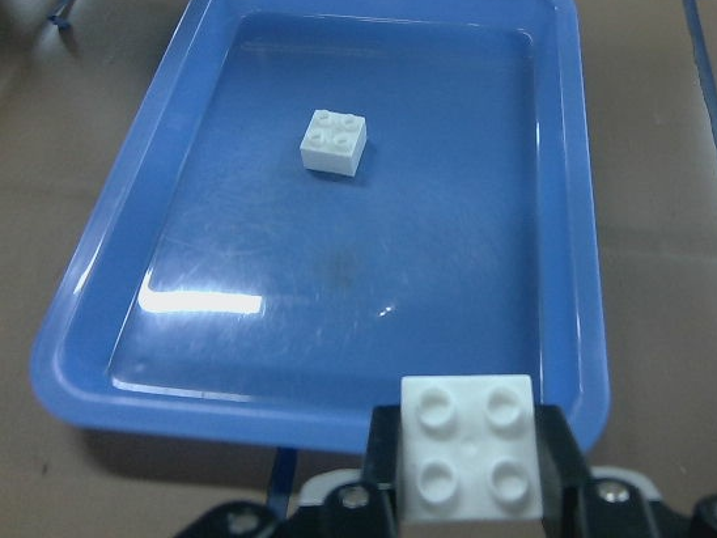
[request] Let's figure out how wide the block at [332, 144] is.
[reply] approx. 3.6 cm
